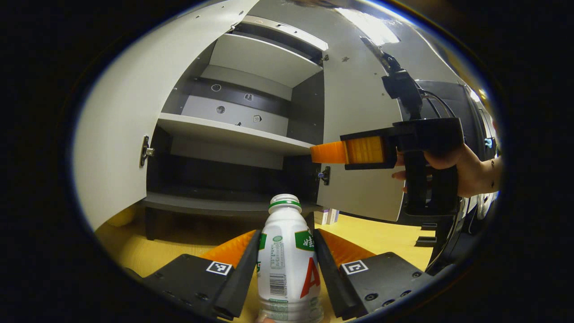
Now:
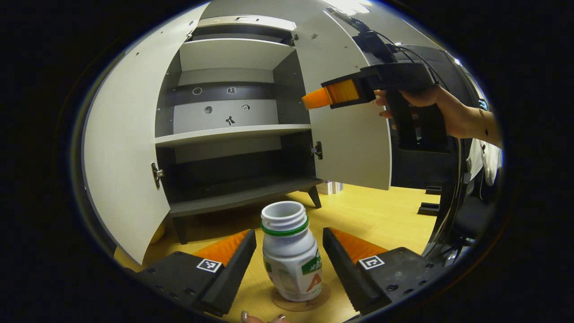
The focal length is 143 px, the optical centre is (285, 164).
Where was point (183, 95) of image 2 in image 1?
[201, 88]
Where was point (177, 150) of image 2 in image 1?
[176, 139]
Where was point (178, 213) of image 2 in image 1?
[154, 203]
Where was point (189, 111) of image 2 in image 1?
[201, 104]
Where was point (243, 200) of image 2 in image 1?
[232, 211]
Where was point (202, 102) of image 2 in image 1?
[217, 100]
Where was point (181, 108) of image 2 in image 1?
[195, 99]
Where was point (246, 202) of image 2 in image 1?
[235, 213]
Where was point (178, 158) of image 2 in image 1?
[173, 148]
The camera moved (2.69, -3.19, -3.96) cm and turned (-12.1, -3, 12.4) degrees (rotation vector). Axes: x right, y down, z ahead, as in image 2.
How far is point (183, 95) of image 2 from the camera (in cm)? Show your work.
Same point in image 1: (201, 88)
Lens distortion: too large to triangulate
Depth ~ 42.3 cm
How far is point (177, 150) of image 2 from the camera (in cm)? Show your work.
Same point in image 1: (176, 139)
Lens distortion: too large to triangulate
Depth ~ 45.2 cm
